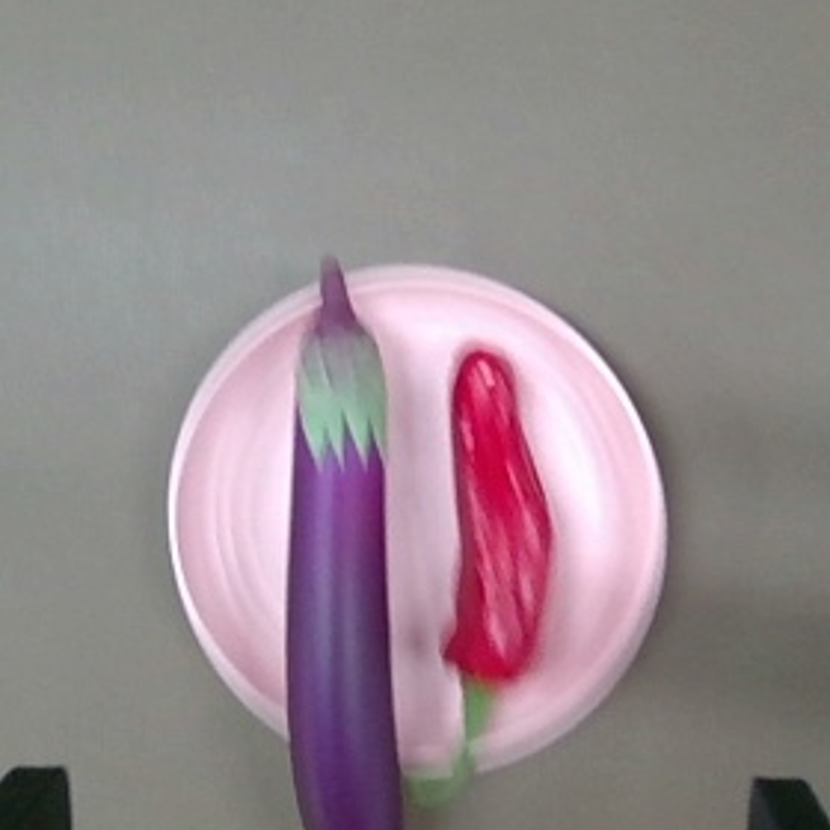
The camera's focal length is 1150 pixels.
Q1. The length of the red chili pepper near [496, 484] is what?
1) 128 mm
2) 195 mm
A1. 1)

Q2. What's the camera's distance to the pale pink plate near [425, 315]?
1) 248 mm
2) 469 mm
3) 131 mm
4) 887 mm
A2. 2)

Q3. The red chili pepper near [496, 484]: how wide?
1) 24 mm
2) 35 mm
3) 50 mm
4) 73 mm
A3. 2)

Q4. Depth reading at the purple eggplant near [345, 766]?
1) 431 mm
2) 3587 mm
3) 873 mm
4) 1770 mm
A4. 1)

